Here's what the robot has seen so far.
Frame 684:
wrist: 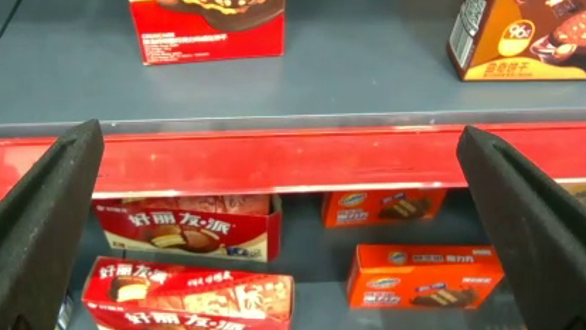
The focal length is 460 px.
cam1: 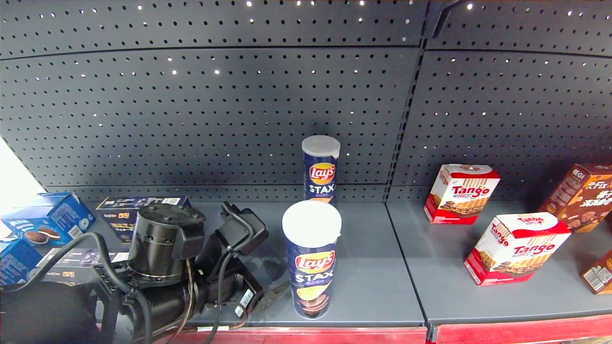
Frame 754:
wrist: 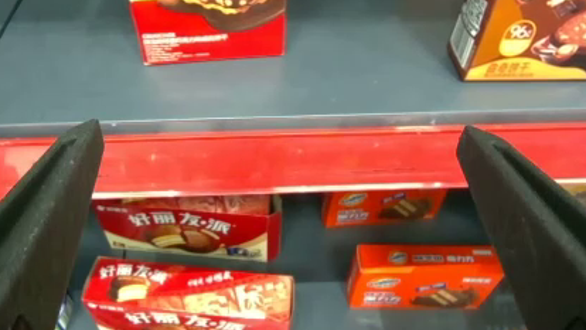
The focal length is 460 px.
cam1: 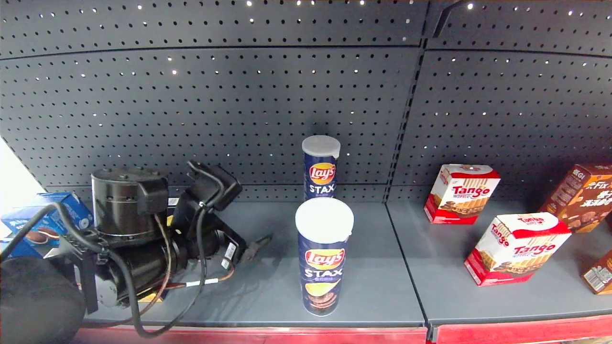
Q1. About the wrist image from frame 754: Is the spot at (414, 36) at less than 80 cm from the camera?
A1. Yes

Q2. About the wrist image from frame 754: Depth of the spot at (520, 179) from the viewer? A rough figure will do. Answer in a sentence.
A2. The camera is 10 cm from the spot at (520, 179).

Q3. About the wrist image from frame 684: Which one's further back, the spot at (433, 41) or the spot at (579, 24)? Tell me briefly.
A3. The spot at (433, 41).

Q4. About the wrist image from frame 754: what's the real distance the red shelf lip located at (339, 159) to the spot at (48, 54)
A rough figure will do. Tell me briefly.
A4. Straight line: 21 cm.

